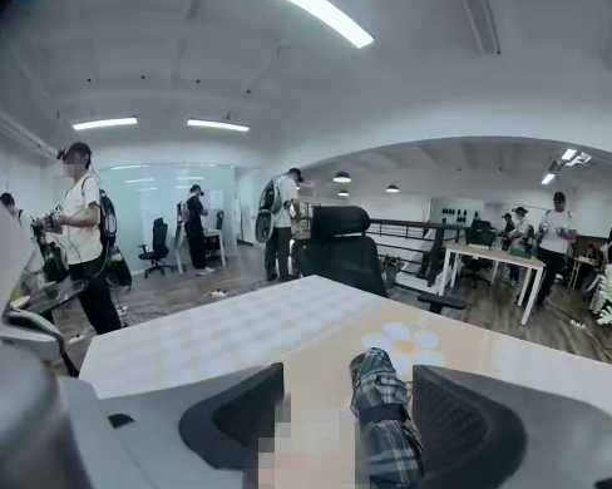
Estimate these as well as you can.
Question: Order the counter at (x=228, y=326) and the umbrella at (x=385, y=433) by distance to the camera: which is closest?
Answer: Should be the umbrella.

Question: Distance, the umbrella at (x=385, y=433) to the counter at (x=228, y=326)?
Answer: Best guess: 0.429 meters.

Question: How far from the camera would you say the spot at (x=296, y=134) is?
Answer: The spot at (x=296, y=134) sits about 4.713 meters away.

Question: How much distance separates the camera from the spot at (x=437, y=105)?
Answer: I'd estimate 2.098 meters.

Question: Need the closer of the spot at (x=341, y=221) and the spot at (x=386, y=301) to the camera.
Answer: Should be the spot at (x=386, y=301).

Question: Depth estimate for the spot at (x=186, y=184), please.
Answer: The depth is 4.592 meters.

Question: I need the actual distance from the spot at (x=296, y=134) to the spot at (x=186, y=184), not the on-screen one.
Answer: I'd say 3.026 meters.

